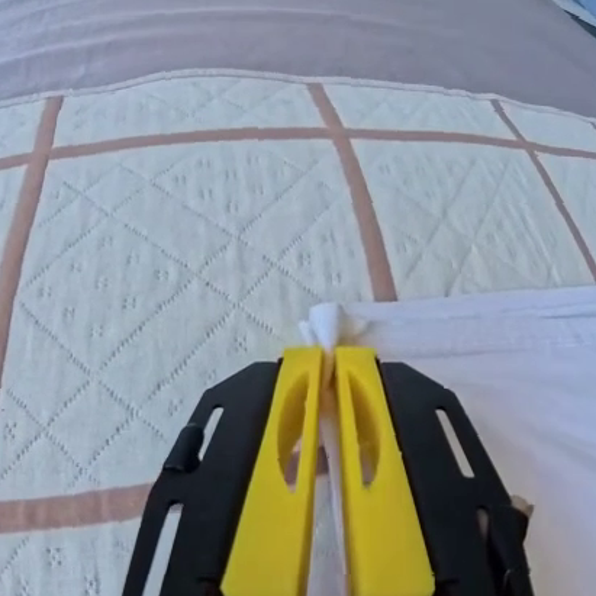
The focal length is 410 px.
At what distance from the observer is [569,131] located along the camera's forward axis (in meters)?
0.38

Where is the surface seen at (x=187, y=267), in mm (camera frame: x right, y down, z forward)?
(-53, -15, 194)

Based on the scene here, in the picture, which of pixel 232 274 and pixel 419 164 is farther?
pixel 419 164

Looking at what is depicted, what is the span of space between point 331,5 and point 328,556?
541 millimetres

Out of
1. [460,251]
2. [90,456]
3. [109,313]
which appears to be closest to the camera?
[90,456]

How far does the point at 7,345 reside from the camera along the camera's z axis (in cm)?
15.7

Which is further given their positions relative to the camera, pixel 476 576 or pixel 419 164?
pixel 419 164

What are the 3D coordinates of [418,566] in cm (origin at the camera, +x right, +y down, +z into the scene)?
(2.1, 4.6, 5.9)

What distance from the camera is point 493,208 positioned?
0.875 ft

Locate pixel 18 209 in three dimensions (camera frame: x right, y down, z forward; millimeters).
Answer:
(-156, -54, 196)

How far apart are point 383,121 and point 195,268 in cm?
19.3

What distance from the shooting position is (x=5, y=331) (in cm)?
16.0

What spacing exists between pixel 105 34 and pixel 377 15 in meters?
0.31

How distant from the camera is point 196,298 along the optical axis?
186 millimetres

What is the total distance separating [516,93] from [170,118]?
0.38 metres

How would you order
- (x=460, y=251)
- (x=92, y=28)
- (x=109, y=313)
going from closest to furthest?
(x=109, y=313) → (x=460, y=251) → (x=92, y=28)

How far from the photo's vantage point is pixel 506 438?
0.597 ft

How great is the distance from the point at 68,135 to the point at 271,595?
27.5cm

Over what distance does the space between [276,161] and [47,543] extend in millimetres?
230

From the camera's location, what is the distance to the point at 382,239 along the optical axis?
0.23 meters

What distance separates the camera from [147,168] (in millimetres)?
224

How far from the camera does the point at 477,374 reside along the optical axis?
0.20m

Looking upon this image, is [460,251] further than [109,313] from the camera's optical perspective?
Yes
